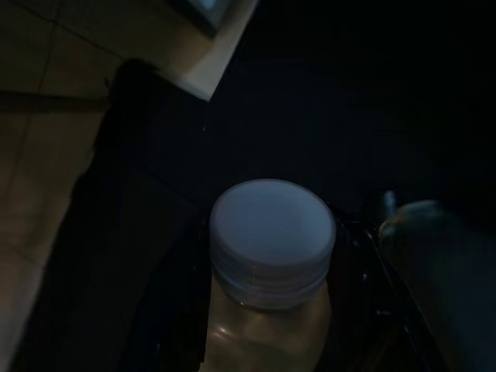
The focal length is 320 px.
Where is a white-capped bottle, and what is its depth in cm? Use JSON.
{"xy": [272, 247], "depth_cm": 7.7}
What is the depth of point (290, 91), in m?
0.51
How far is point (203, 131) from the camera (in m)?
0.54
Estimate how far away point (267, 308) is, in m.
0.08
